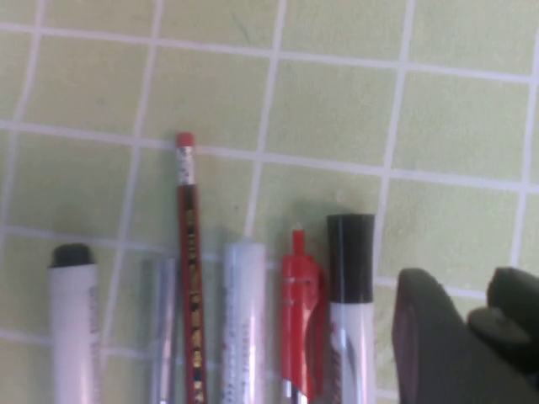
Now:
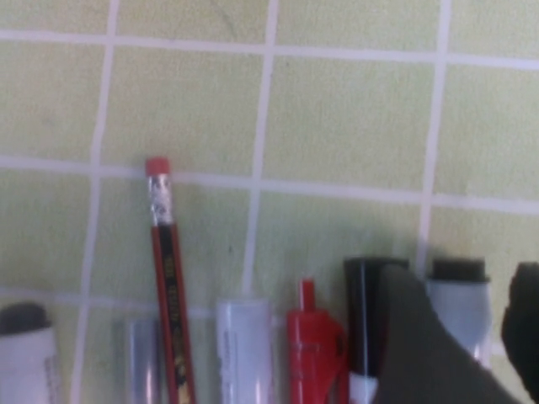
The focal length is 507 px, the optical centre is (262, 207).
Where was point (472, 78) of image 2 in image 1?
[425, 83]
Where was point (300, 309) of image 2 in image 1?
[291, 253]
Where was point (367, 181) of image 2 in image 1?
[344, 157]
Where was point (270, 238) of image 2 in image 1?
[268, 198]
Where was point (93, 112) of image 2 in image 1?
[136, 96]
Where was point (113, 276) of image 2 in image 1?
[146, 223]
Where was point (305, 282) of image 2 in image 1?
[295, 233]
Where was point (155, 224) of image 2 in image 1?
[180, 184]
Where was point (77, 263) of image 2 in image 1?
[119, 212]
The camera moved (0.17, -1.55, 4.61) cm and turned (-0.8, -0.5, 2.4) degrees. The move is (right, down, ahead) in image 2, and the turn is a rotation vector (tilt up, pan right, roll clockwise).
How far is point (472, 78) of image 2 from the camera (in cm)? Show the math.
In image 1: (425, 83)
Lens distortion: small
Without the rotation = (425, 83) rotated by (0.8, 0.5, -2.4) degrees = (425, 68)
Disparity in x = 425 - 472 = -47 px
Pixels from centre = 425 - 262 = 163 px
Depth = (focal length · move right - pixels from centre · move ahead) / disparity = (507 · 0.17 - 163 · 4.61) / (-47) = (86.19 - 751.43) / (-47) = -665.24 / (-47) = 14.2 cm
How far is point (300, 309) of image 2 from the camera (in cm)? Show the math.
In image 1: (291, 253)
Lens distortion: small
Without the rotation = (291, 253) rotated by (0.8, 0.5, -2.4) degrees = (297, 245)
Disparity in y = 245 - 309 = -64 px
Pixels from centre = 245 - 207 = 38 px
Depth = (focal length · move down - pixels from centre · move ahead) / disparity = (507 · (-1.55) - 38 · 4.61) / (-64) = (-785.85 - 175.18) / (-64) = -961.03 / (-64) = 15.0 cm
